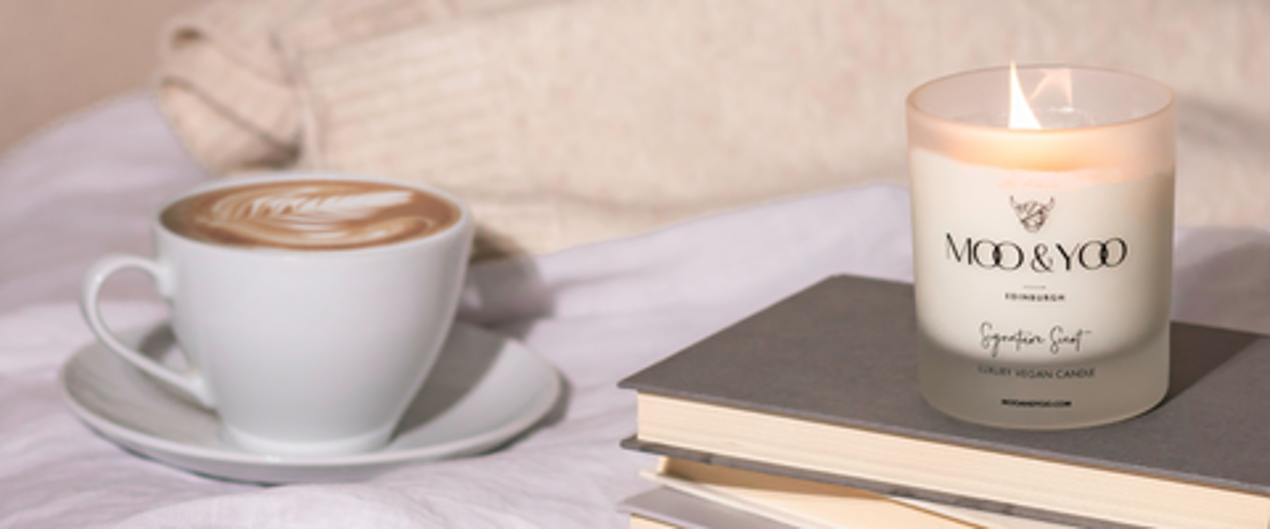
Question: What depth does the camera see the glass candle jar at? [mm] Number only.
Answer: 421

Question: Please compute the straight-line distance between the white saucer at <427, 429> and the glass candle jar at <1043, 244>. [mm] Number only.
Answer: 250

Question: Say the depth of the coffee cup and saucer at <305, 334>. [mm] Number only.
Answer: 537

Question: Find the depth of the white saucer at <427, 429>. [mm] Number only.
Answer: 593

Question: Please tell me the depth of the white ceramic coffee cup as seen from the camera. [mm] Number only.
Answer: 536

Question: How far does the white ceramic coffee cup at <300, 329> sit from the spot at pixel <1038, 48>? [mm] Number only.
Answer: 320

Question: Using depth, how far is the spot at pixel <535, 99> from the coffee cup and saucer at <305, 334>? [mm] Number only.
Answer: 217

